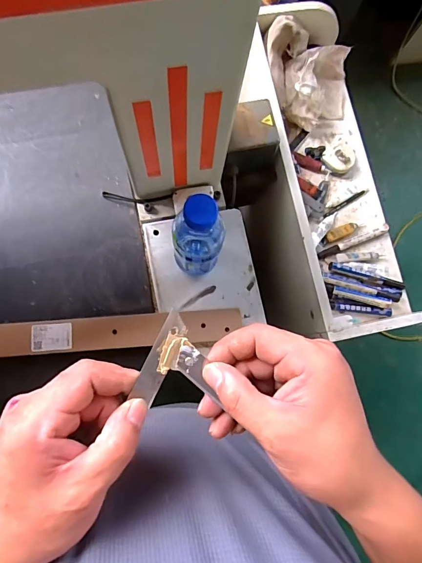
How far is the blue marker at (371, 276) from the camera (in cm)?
76.4
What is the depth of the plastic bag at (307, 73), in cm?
78.9
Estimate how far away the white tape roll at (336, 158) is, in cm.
81.1
